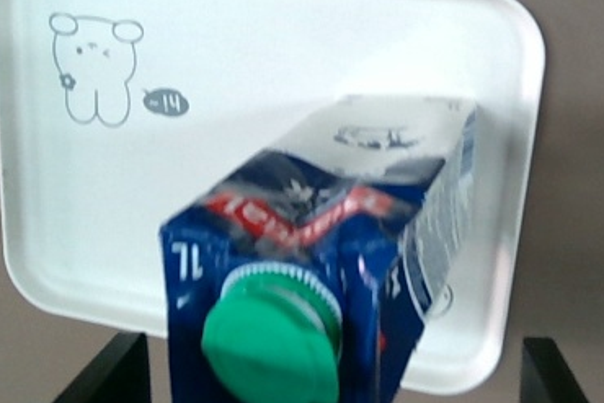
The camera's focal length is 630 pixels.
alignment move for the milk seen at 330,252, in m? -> That's 0.002m left and 0.030m up.
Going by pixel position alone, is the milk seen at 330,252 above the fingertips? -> Yes.
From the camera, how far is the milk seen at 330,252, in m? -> It's roughly 0.151m from the lens.
